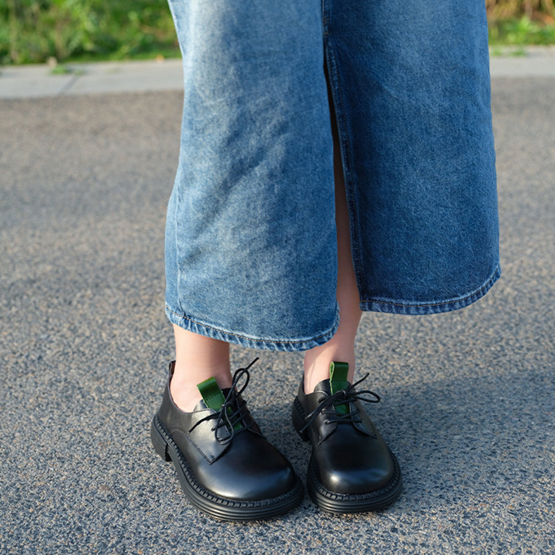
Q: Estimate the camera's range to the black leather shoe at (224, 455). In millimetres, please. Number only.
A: 1340
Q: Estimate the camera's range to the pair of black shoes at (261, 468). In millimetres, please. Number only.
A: 1324
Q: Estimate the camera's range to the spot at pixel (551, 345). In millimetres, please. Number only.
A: 1707
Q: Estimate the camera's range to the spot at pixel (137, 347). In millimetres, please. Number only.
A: 1737
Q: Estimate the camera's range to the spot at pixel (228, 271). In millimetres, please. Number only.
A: 1260
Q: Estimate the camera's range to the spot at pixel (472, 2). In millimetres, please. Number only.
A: 1298
